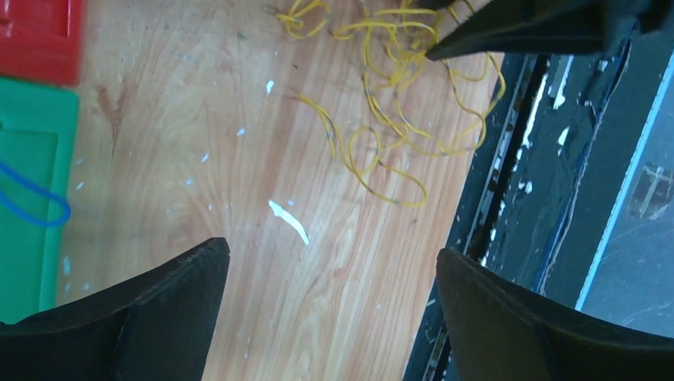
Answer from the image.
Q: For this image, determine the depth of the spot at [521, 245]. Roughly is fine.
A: 11 inches
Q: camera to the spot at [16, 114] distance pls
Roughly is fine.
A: 5 inches
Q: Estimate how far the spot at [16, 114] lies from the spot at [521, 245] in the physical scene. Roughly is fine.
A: 12 inches
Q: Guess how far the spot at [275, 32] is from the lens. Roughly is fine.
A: 7 inches
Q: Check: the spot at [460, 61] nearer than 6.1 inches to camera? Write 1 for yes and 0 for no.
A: 0
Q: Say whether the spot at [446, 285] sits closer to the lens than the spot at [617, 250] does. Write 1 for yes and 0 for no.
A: 1
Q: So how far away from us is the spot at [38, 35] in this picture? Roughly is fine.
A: 5 inches
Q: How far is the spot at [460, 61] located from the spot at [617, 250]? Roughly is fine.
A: 9 inches
